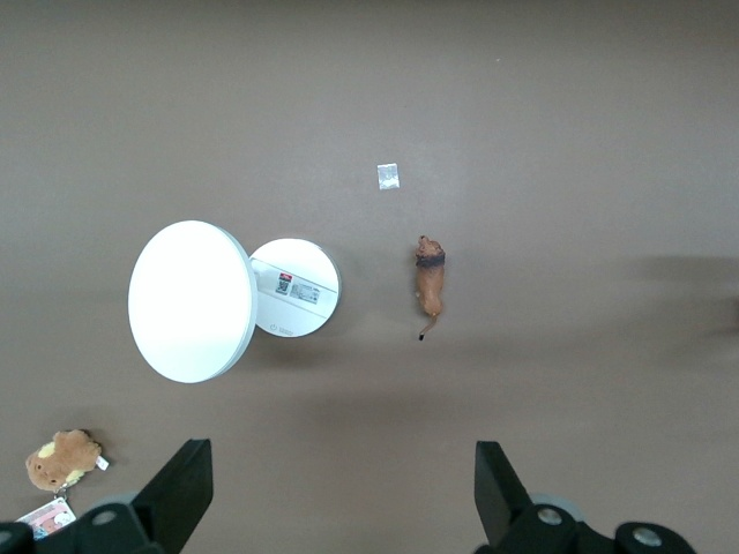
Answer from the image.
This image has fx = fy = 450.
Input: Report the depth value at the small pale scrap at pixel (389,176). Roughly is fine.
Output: 55cm
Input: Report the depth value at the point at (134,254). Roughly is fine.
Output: 56cm
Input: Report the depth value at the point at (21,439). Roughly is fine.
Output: 57cm
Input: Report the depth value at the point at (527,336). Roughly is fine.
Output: 56cm
